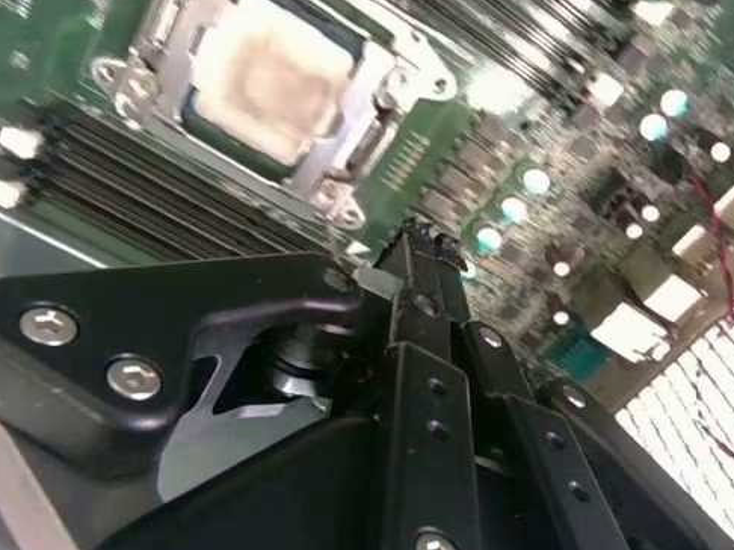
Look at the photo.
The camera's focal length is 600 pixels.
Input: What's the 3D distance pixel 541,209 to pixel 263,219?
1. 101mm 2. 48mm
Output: 1. 101mm
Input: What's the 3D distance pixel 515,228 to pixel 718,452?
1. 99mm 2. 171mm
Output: 1. 99mm
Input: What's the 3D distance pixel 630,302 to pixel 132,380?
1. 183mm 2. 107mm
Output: 1. 183mm
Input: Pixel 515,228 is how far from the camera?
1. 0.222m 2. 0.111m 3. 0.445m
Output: 1. 0.222m
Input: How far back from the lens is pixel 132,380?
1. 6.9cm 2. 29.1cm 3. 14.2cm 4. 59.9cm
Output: 1. 6.9cm
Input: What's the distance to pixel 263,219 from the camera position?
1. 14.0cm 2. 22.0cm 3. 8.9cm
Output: 2. 22.0cm
